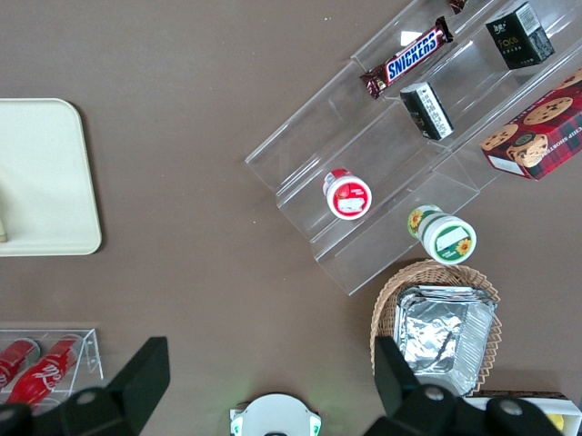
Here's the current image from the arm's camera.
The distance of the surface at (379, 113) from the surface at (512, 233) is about 329 mm.
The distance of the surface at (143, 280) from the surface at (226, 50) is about 419 mm.
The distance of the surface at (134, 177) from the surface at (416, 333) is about 563 mm.
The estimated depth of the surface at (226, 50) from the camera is 542 mm.
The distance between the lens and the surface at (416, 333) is 660 mm.
